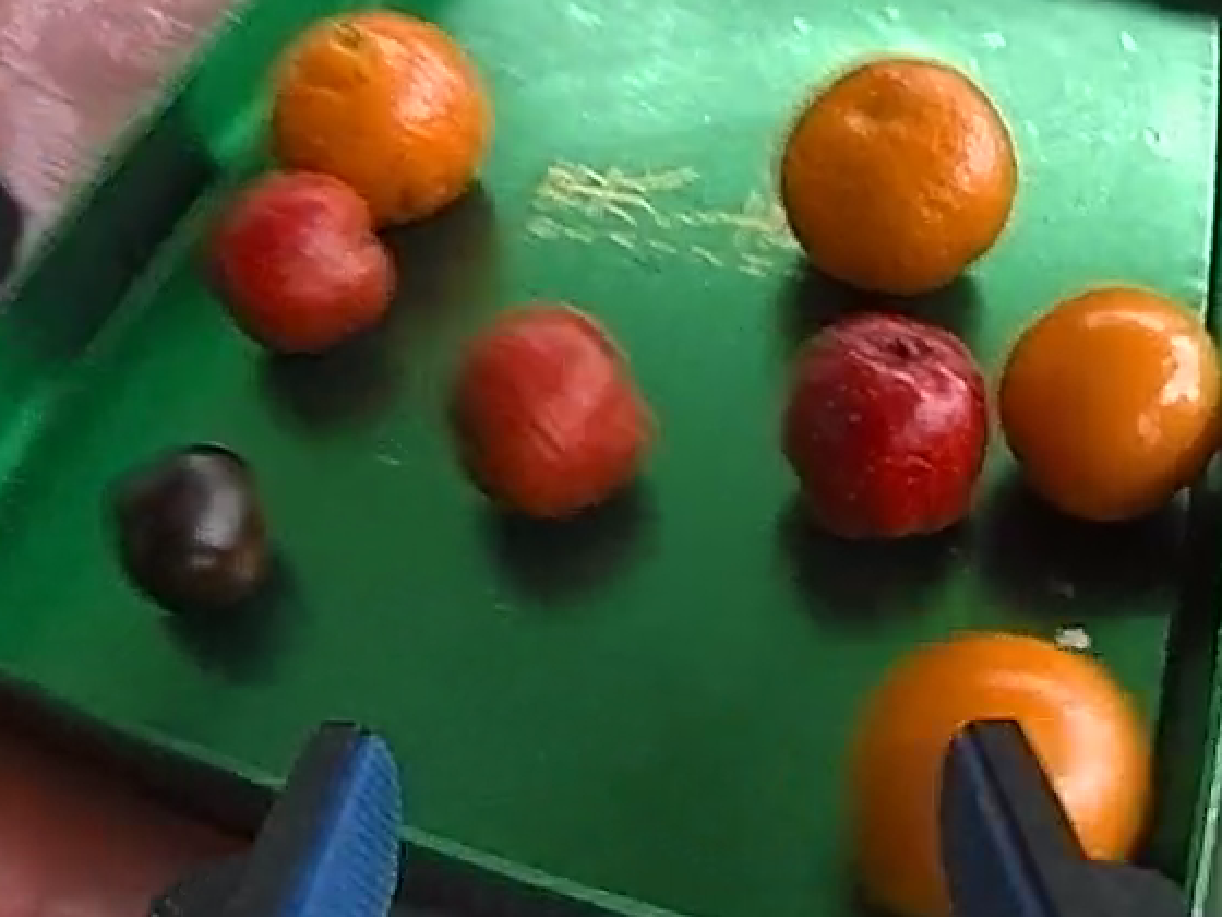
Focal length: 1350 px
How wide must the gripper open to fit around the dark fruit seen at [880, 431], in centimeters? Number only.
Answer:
3.1
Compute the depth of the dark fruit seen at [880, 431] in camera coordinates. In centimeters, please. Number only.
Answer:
19.9
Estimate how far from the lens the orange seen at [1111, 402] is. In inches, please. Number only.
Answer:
7.8
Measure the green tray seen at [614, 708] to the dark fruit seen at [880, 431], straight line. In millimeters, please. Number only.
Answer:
58
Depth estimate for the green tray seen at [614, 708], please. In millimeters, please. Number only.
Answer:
201
